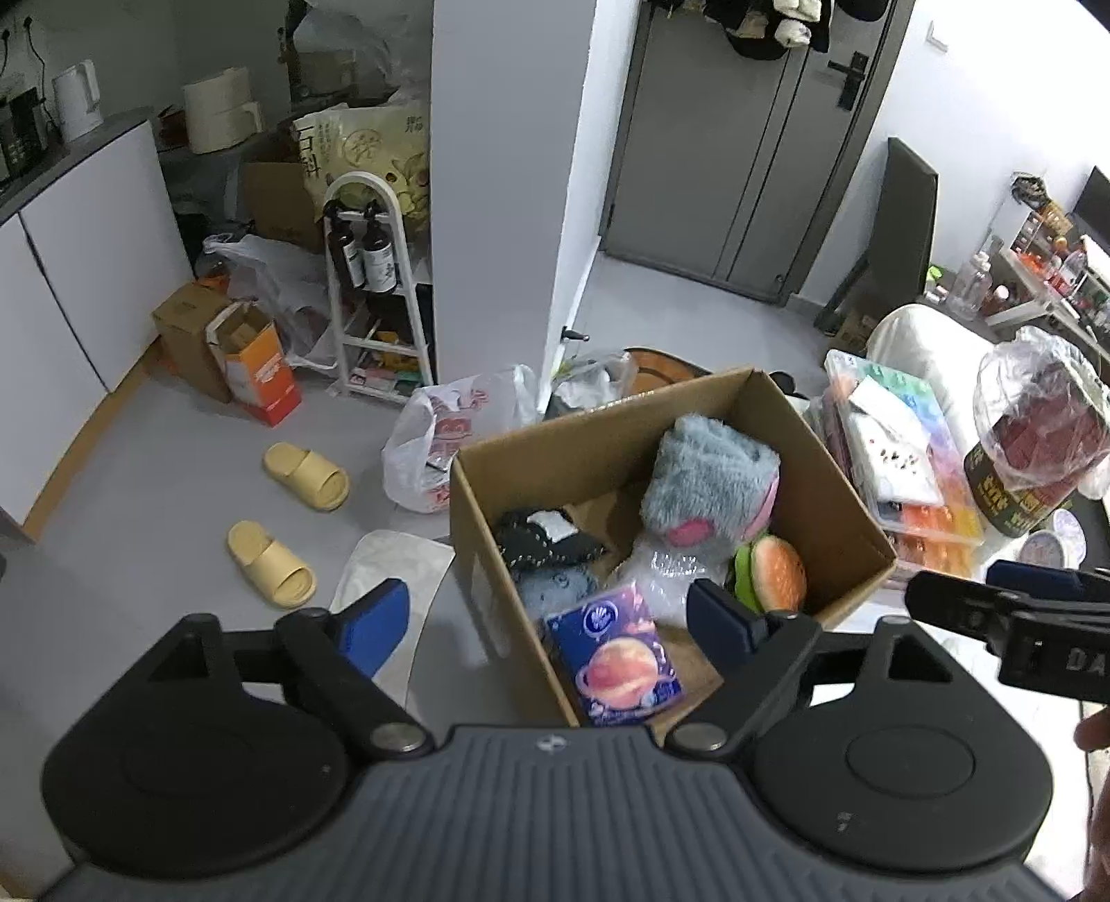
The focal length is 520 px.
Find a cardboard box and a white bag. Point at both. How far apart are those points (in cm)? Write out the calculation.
Cardboard box: at (244, 345), depth ≈ 102.0 cm
White bag: at (452, 415), depth ≈ 100.5 cm
Offset in the image plane ≈ 54.2 cm
Depth offset = 102.0 - 100.5 = 1.5 cm
Straight-line distance = √(offset in the image plane² + depth offset²) = √(54.2² + 1.5²) = 54.2 cm
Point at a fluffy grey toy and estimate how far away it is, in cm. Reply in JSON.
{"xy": [714, 480], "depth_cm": 26.8}
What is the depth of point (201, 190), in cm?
118.0
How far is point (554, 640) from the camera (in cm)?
25.5
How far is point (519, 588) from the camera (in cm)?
27.9
